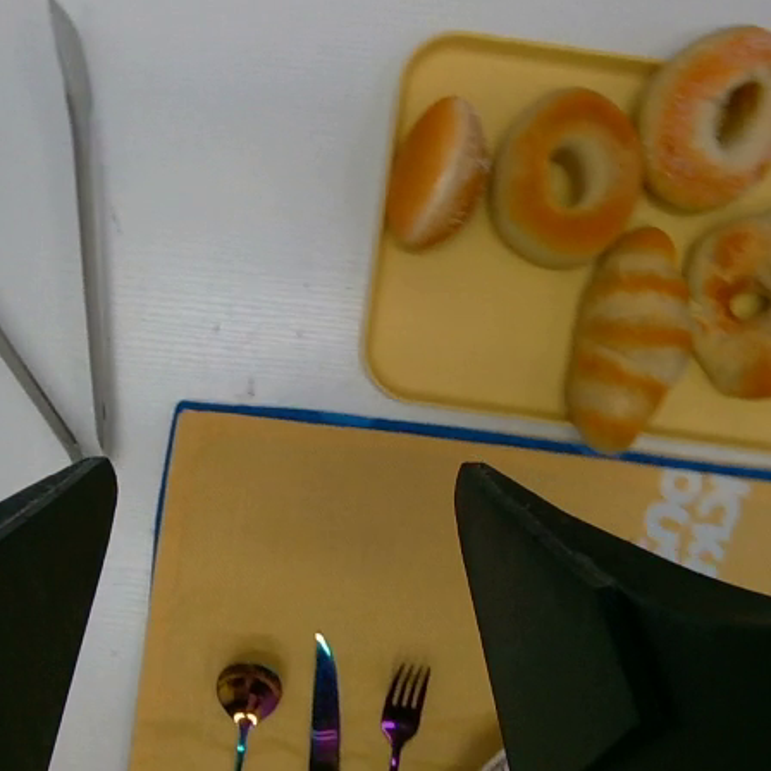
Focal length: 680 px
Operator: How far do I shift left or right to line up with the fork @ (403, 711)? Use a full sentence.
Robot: The side-to-side move that centers the gripper on the fork @ (403, 711) is 6.3cm right.
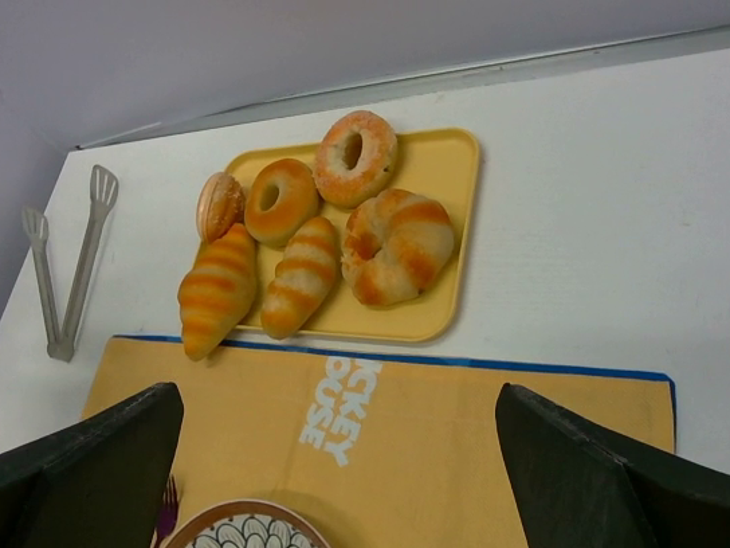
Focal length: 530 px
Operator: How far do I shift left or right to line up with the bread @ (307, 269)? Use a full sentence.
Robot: The side-to-side move that centers the gripper on the bread @ (307, 269) is 2.7cm left.
